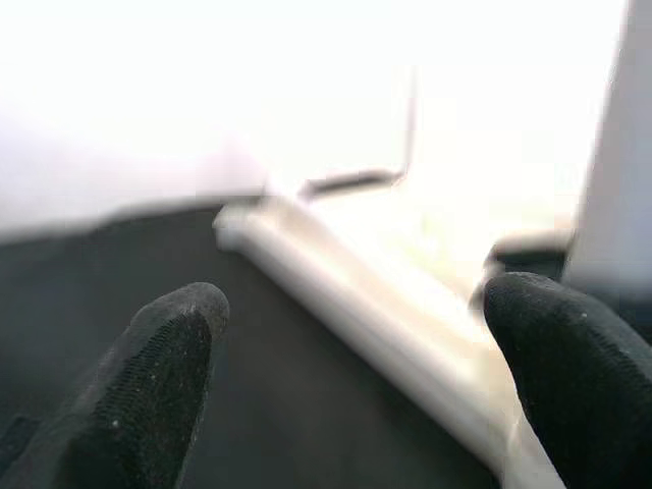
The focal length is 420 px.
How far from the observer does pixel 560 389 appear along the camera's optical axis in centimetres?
7.3

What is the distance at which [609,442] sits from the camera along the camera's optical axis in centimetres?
6.4

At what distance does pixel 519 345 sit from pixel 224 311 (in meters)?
0.064

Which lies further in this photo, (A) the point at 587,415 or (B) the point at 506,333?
(B) the point at 506,333

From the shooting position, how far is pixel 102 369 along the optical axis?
0.205 ft

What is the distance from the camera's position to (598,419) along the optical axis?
0.216 ft

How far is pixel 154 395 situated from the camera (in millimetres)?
67

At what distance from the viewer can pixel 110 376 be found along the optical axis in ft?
0.205

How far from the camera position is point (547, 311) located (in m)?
0.080

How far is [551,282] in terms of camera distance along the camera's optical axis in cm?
9.4

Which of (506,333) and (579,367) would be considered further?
(506,333)

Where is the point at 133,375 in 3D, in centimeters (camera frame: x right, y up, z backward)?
(-3.1, -2.1, -6.6)

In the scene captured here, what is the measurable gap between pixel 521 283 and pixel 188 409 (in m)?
0.075

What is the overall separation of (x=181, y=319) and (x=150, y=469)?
0.082 feet

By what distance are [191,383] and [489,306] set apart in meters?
0.071

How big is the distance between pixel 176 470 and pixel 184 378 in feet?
0.049

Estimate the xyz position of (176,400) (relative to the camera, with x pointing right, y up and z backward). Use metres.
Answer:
(-0.027, -0.027, -0.073)

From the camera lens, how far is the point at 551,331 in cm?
7.7

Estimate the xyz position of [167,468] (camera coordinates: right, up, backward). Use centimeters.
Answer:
(-2.6, -3.6, -6.6)

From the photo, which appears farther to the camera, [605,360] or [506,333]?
[506,333]
